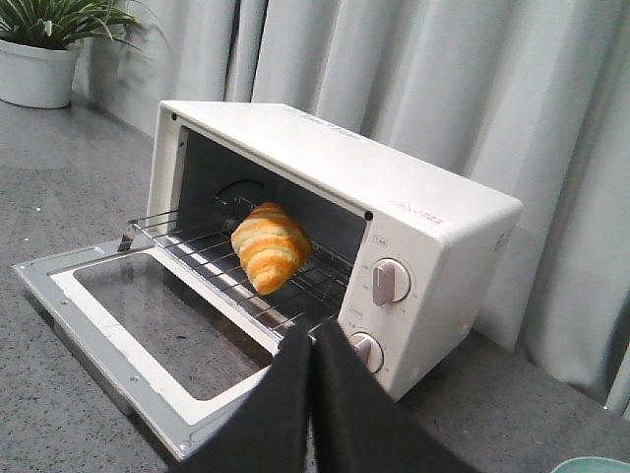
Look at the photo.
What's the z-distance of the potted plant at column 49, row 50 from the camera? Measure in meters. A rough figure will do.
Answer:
Approx. 1.01 metres.
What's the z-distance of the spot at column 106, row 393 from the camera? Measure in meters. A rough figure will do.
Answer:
Approx. 0.41 metres.
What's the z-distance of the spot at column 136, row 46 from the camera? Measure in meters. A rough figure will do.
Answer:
Approx. 1.07 metres.
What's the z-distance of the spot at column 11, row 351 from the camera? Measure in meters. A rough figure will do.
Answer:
Approx. 0.43 metres.
